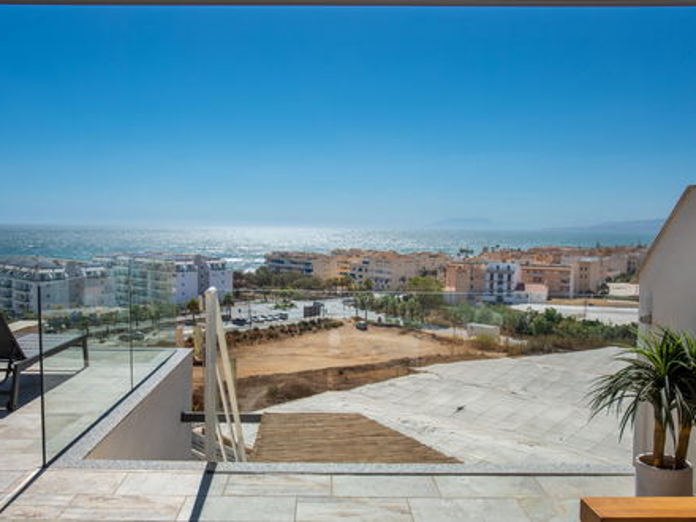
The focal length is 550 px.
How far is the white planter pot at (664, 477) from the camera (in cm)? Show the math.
Endpoints: (634, 475), (693, 475)
True span ≈ 23.0 cm
Apparent span = 693 - 634 = 59 px
Depth = focal length × true span / apparent span = 550 × 23.0 / 59 = 214.4 cm
